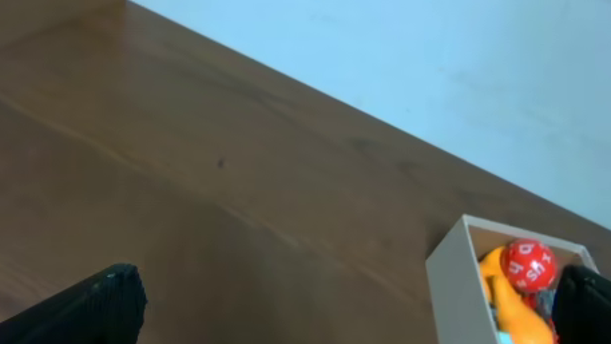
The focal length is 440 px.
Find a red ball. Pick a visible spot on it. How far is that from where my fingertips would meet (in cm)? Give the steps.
Where the fingertips would meet: at (337, 288), depth: about 9.5 cm
Red ball: at (530, 267), depth: about 51.2 cm
Forward = object depth - fingertip depth = 51.2 - 9.5 = 41.7 cm
Right of the fingertips: about 22.4 cm
Down from the fingertips: about 12.3 cm
Total distance = sqrt(forward^2 + right^2 + down^2) = sqrt(41.7^2 + 22.4^2 + 12.3^2) = 48.9 cm
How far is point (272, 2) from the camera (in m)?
0.751
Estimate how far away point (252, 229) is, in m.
0.536
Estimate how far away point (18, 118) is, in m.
0.541
